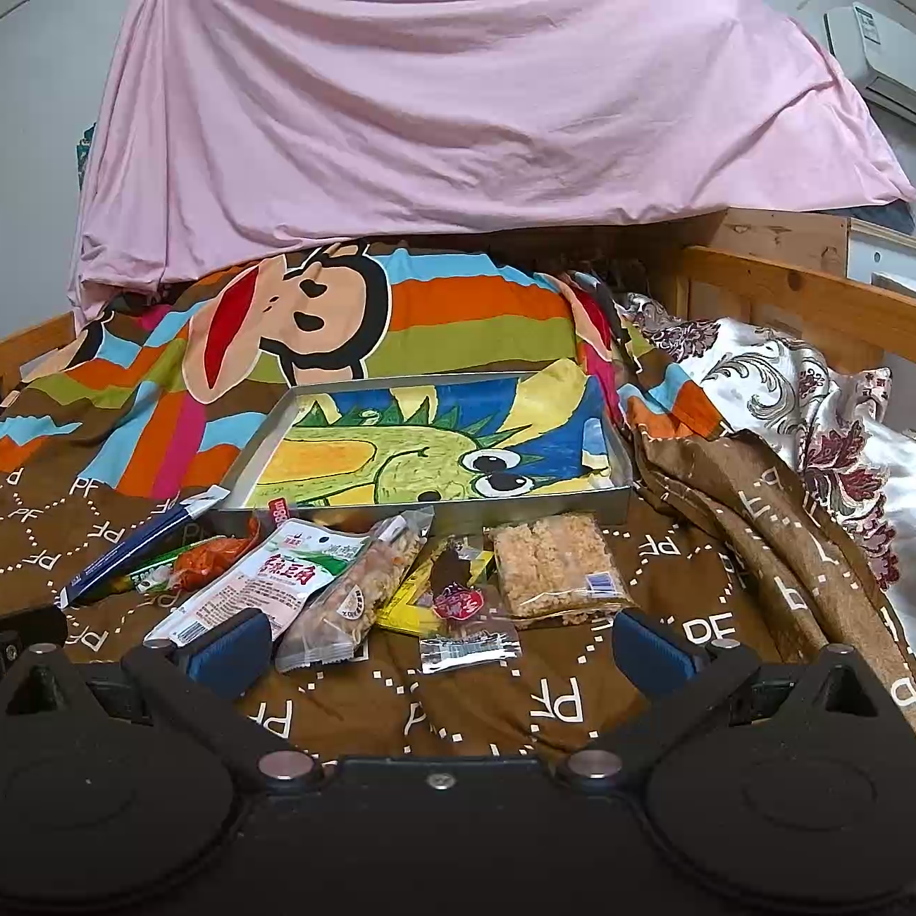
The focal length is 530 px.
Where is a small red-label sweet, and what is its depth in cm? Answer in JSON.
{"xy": [461, 607], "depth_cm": 30.2}
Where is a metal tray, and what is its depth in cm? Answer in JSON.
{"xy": [621, 462], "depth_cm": 41.6}
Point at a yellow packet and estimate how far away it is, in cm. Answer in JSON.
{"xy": [408, 607], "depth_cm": 32.1}
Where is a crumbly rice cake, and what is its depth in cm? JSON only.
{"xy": [552, 564], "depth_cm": 32.7}
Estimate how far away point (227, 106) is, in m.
0.776
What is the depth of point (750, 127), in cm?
54.2
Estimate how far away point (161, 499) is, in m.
0.475
